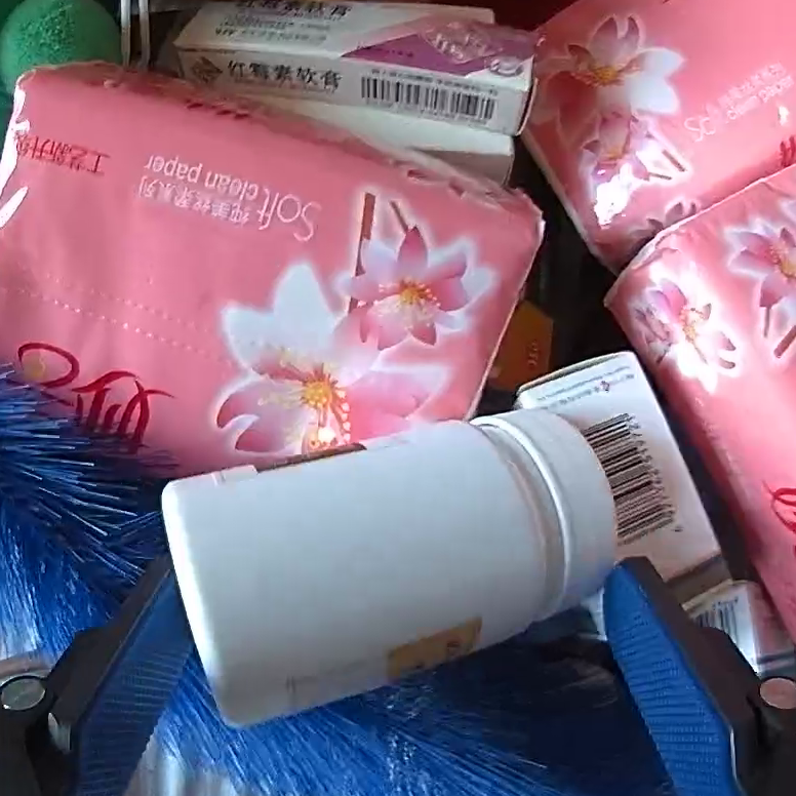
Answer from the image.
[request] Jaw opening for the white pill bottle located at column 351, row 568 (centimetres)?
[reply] 4.0
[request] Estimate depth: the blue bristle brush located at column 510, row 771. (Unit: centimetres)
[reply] 11.8
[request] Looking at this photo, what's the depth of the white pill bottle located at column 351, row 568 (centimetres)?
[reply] 9.2
